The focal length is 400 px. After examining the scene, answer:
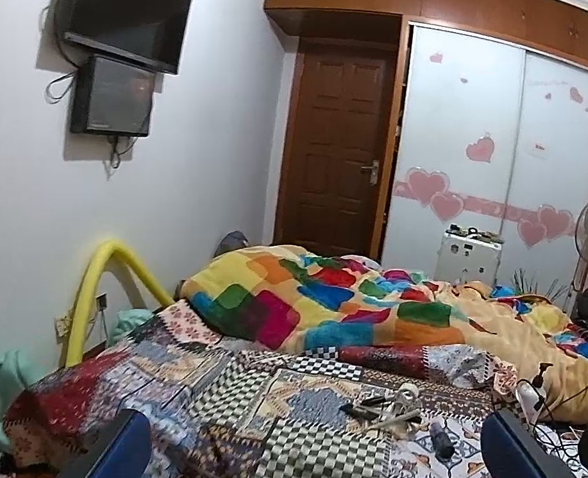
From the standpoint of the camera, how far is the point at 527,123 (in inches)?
87.02

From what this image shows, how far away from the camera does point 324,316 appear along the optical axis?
1.049m

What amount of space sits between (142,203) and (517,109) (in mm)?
2309

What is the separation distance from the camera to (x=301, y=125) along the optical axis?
323.6 cm

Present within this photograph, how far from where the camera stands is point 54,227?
3.999ft

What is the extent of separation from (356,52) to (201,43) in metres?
1.558

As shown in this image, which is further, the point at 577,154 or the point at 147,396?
the point at 577,154

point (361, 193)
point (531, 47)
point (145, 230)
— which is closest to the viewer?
point (145, 230)

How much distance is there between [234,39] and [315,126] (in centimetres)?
114.6

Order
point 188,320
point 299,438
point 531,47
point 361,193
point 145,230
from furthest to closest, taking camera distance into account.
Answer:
point 361,193 > point 531,47 > point 145,230 > point 188,320 > point 299,438

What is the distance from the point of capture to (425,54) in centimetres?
231.3

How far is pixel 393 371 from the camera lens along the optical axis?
864 mm

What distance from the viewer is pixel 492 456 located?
0.306 ft

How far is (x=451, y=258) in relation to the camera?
83.87 inches

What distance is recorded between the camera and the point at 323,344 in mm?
942

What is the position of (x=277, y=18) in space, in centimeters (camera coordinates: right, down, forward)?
(-14.6, -170.8, 269.5)

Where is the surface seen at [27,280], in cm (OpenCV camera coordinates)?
(-90.7, 10.2, 111.4)

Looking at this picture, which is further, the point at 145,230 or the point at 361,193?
the point at 361,193

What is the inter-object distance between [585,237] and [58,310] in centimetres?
252.9

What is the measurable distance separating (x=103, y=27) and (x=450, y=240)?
78.71 inches

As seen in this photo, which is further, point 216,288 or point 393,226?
point 393,226

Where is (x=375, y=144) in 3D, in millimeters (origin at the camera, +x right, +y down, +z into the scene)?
(643, -780, 3088)

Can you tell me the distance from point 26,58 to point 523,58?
270.9cm
